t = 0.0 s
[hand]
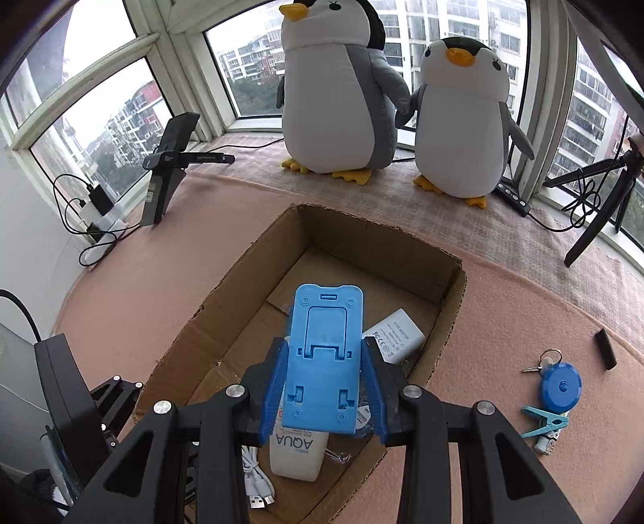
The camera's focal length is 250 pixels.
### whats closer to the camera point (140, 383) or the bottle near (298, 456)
the bottle near (298, 456)

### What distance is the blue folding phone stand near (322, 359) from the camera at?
I'd say 11 cm.

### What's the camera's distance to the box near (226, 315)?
The box near (226, 315) sits about 21 cm away.

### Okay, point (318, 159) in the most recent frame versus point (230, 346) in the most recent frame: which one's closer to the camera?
Closer: point (230, 346) in the most recent frame

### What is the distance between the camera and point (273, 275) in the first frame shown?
Approximately 24 cm.

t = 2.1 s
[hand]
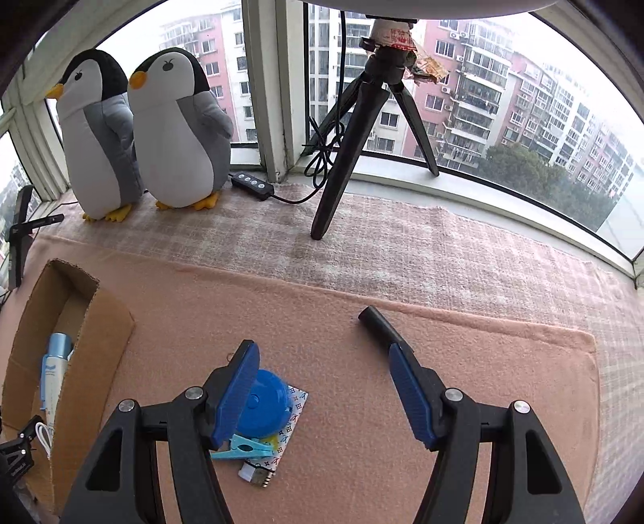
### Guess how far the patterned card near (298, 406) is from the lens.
It's 16 cm away.

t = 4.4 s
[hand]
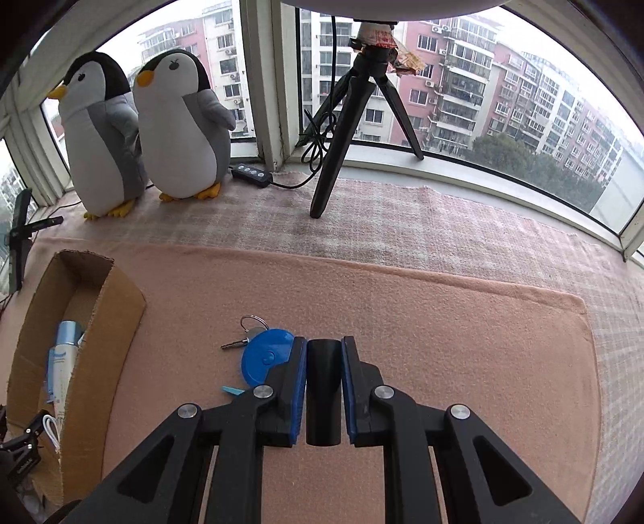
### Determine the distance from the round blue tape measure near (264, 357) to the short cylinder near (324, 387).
Estimated: 8 cm.

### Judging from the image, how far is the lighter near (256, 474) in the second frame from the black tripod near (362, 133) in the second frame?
Close to 27 cm.

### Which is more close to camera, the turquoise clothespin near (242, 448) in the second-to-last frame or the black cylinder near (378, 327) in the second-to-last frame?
The turquoise clothespin, I think.

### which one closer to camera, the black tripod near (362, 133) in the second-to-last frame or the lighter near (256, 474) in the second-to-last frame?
Closer: the lighter

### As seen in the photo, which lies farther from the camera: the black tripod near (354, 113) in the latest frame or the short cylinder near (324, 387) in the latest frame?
It's the black tripod.

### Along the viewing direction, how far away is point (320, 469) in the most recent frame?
The camera is 14 cm from point (320, 469) in the most recent frame.

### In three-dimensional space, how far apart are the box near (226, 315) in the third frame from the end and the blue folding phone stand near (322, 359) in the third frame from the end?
~13 cm

